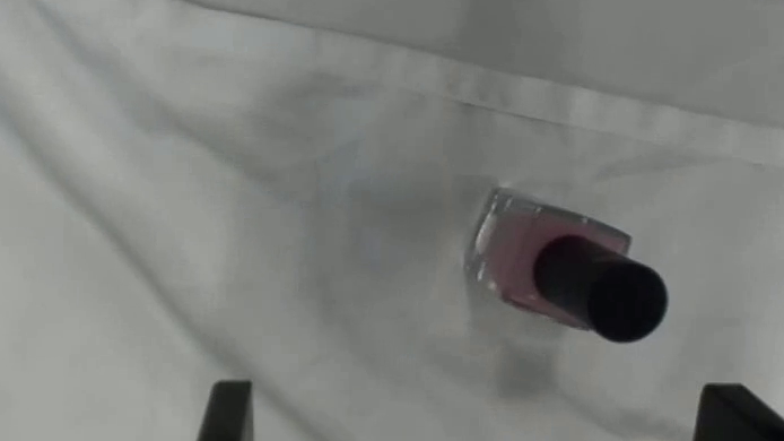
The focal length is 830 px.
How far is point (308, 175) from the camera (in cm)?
24.3
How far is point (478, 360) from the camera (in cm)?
25.8
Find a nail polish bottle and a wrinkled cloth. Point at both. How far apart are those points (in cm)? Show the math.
Nail polish bottle: pixel (549, 260), depth ≈ 20.3 cm
Wrinkled cloth: pixel (7, 196), depth ≈ 24.0 cm
Difference in the image plane ≈ 14.8 cm
Depth difference = 24.0 − 20.3 = 3.7 cm
Total distance = √(difference in the image plane² + depth difference²) = √(14.8² + 3.7²) = 15.3 cm
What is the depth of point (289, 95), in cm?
23.9
